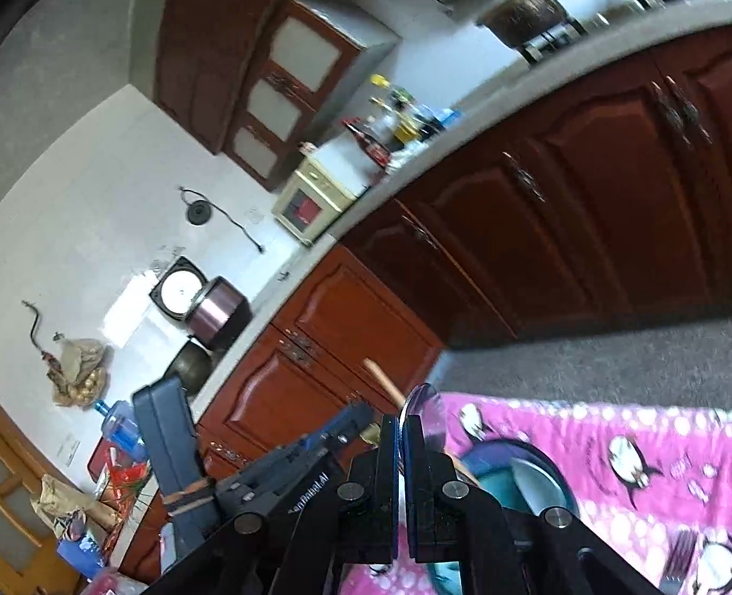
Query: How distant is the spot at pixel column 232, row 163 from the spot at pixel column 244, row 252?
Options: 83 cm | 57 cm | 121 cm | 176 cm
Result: 57 cm
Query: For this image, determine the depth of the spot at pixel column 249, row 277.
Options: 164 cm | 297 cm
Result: 164 cm
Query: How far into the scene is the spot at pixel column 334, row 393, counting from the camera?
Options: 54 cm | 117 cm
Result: 117 cm
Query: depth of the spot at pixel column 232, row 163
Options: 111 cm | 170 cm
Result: 170 cm
